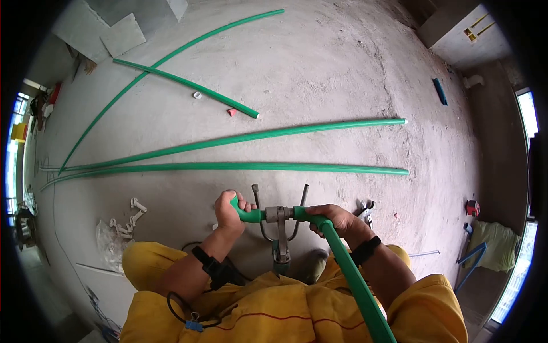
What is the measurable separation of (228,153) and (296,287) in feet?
1.66

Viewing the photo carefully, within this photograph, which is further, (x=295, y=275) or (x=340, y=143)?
(x=340, y=143)

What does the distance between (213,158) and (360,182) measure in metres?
0.58

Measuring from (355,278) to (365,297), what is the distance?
3.9cm

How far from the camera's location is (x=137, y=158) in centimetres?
62.8

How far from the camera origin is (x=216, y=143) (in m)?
0.64

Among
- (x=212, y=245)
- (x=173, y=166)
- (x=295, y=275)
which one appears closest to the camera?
(x=212, y=245)

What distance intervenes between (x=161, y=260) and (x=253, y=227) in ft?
1.21

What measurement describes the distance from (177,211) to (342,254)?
0.63m

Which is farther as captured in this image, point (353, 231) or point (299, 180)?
point (299, 180)

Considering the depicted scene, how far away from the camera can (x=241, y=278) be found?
58.5cm

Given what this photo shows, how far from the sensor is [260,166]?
25.29 inches

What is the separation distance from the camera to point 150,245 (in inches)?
12.28

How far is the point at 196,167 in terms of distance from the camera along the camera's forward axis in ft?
2.07

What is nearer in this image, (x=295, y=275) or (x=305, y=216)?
(x=305, y=216)

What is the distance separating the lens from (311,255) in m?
0.62

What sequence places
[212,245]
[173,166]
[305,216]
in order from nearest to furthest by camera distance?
1. [212,245]
2. [305,216]
3. [173,166]

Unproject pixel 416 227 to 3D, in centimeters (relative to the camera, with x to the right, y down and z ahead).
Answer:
(70.6, 24.7, 63.2)

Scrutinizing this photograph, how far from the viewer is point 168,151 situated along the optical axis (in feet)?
2.06

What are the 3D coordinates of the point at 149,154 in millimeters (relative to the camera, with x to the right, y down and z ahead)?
(-549, -100, 629)

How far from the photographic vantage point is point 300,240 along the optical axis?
2.065ft

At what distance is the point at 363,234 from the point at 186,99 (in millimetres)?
786

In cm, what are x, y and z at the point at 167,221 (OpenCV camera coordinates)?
(-45.6, 19.1, 63.4)
